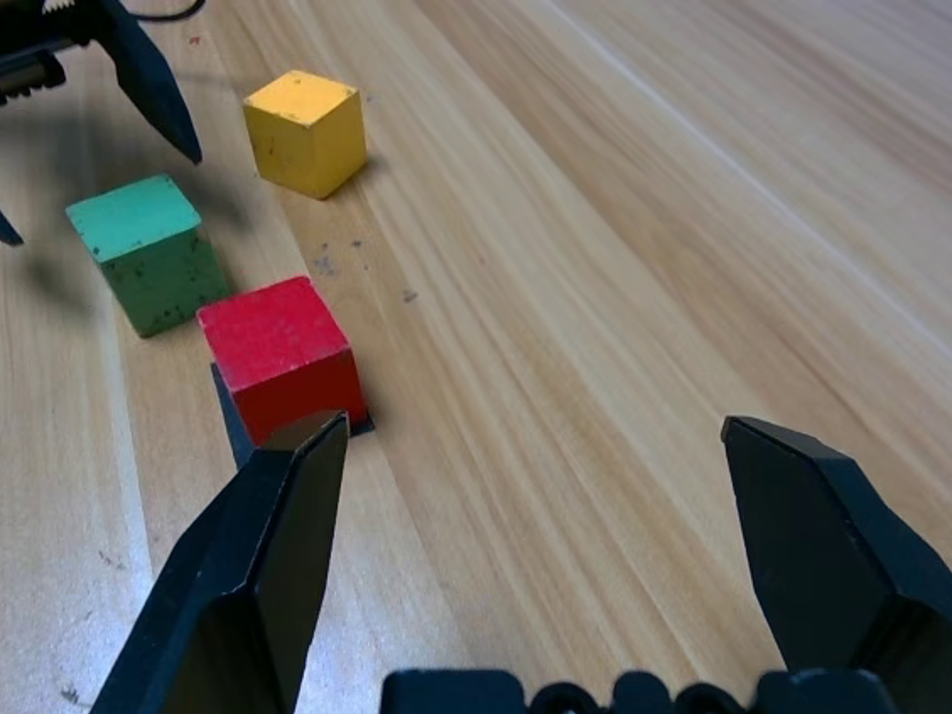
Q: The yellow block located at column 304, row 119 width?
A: 0.054m
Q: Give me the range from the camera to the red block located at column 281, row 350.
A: 0.211m
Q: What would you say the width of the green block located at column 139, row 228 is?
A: 0.039m
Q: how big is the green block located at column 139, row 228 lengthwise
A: 0.056m
